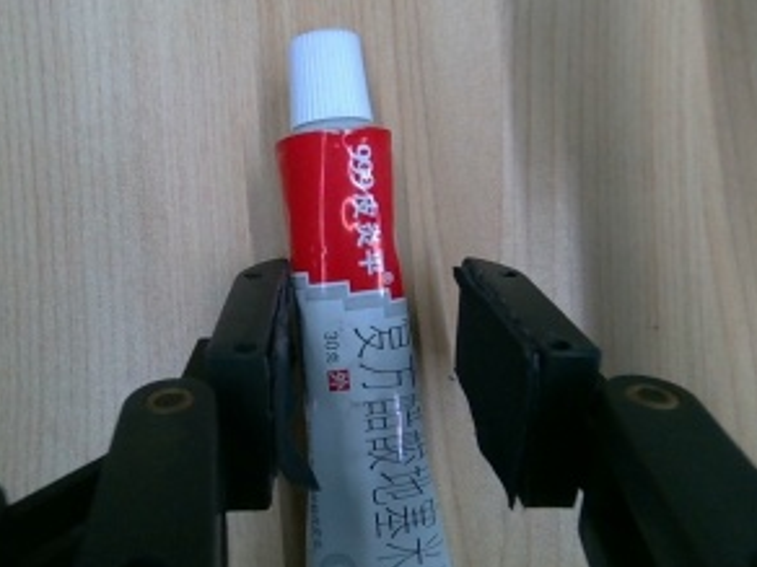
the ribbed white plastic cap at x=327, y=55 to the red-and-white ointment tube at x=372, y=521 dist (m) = 0.078
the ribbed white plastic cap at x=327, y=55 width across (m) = 0.013
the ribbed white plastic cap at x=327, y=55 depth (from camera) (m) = 0.100
